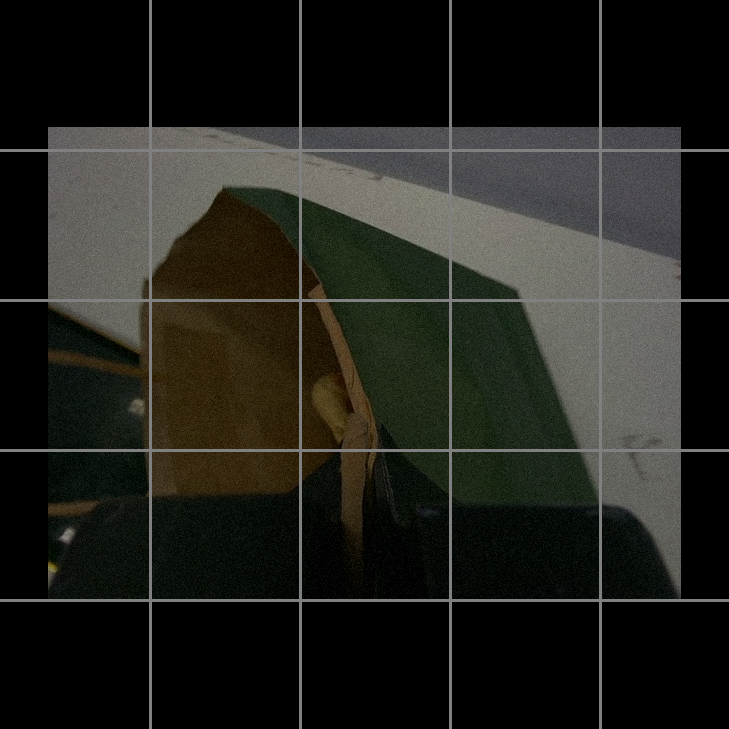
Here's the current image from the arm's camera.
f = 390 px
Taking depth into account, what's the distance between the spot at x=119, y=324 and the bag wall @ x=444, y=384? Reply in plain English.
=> 14.7 inches
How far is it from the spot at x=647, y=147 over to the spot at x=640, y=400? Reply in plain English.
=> I'd say 10.3 inches.
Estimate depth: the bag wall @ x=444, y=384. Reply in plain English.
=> Roughly 7.7 inches from the viewpoint.
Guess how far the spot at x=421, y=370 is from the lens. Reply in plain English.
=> 7.3 inches from the camera.
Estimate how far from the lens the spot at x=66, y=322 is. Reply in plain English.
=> Close to 15.8 inches.
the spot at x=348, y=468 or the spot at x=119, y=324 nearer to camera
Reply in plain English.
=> The closer one is the spot at x=348, y=468.
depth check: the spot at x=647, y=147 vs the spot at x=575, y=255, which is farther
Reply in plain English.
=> The spot at x=575, y=255 is deeper.
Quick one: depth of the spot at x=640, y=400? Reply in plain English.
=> The depth is 15.7 inches.
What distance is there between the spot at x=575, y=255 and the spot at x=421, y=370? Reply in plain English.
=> Straight line: 15.1 inches.
